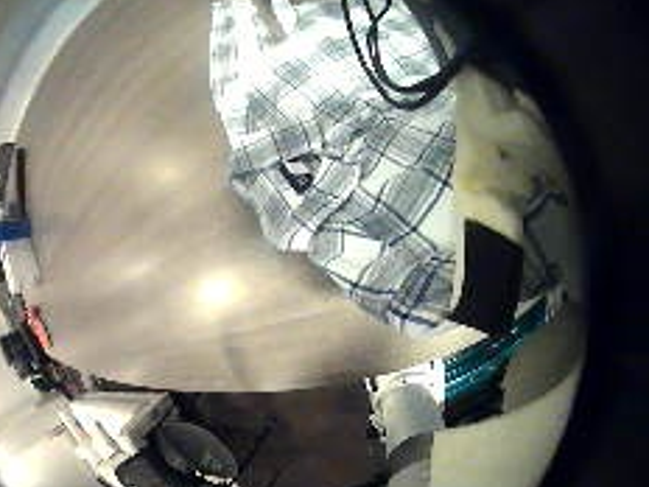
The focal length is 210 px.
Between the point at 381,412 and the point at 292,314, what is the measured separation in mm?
254

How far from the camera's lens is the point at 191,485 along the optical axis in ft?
1.768

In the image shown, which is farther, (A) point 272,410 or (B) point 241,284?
(A) point 272,410

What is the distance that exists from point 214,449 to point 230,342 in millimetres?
1006

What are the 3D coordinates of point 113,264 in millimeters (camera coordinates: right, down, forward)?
(-357, 17, 238)

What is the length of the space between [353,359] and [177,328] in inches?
10.20

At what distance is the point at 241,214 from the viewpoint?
23.5 centimetres

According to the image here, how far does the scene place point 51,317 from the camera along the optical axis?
0.248 m

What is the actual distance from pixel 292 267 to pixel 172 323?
8.31 inches

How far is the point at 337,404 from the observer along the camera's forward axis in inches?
40.15

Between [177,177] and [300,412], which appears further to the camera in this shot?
[300,412]

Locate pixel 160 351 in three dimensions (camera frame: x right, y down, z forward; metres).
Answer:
(-0.265, 0.182, 0.246)

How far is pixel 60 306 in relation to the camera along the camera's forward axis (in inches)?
9.64

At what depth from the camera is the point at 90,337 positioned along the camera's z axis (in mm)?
248

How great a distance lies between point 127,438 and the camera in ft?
1.503

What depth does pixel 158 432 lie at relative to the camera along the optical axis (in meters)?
0.614

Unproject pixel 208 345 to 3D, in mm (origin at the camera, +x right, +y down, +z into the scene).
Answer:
(-157, 147, 245)

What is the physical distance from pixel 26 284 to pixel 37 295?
0.139m

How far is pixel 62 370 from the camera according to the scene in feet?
3.364

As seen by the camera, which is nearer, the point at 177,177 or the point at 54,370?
the point at 177,177

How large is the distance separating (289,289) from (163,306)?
0.667 feet
